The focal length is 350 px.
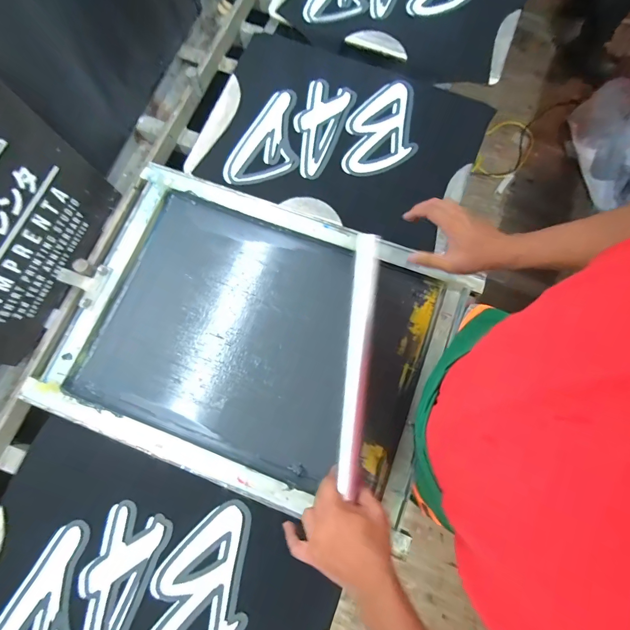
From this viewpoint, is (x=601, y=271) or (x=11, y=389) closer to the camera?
(x=601, y=271)

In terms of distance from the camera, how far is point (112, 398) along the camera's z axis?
61.6cm

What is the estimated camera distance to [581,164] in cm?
175.6

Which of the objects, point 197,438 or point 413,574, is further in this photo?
point 413,574

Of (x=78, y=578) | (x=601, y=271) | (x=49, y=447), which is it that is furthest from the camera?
(x=49, y=447)

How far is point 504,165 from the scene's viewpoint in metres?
1.699

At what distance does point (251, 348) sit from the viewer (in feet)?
2.058

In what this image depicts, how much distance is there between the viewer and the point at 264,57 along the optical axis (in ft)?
2.753

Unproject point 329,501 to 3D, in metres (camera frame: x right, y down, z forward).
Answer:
(0.018, 0.228, 0.433)

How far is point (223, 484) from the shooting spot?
563 millimetres

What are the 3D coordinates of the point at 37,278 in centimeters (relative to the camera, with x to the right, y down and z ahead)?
(-49.2, -6.4, 62.9)

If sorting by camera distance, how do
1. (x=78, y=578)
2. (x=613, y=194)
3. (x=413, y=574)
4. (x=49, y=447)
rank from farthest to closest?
(x=613, y=194) → (x=413, y=574) → (x=49, y=447) → (x=78, y=578)

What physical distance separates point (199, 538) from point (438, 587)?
108.2 cm

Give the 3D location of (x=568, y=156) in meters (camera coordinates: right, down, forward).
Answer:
(1.259, -0.786, 1.759)

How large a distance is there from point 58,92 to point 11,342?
43.3 centimetres

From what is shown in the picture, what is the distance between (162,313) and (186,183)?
25.5 cm

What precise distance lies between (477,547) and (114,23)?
0.985 meters

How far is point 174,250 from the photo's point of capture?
670 mm

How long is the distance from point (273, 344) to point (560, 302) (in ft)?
1.411

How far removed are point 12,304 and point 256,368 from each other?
0.429 m

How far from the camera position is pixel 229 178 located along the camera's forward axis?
72.7 centimetres

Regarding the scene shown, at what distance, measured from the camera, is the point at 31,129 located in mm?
545
